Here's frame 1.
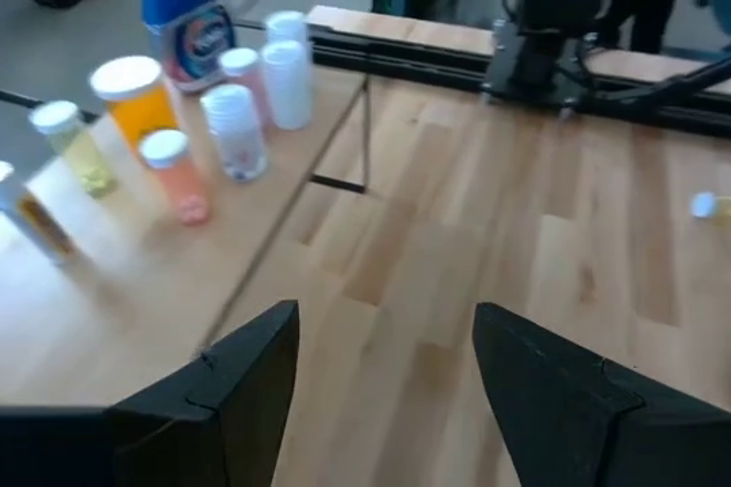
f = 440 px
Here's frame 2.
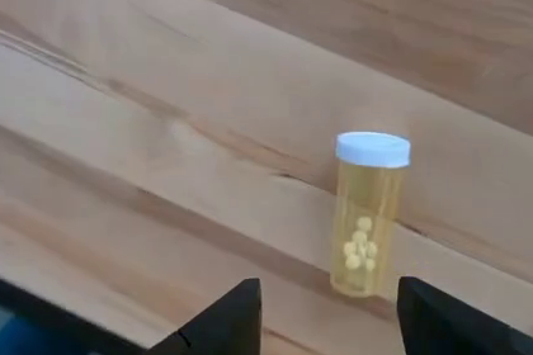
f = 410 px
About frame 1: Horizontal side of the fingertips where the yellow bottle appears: left
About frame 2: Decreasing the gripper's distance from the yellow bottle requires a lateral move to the right.
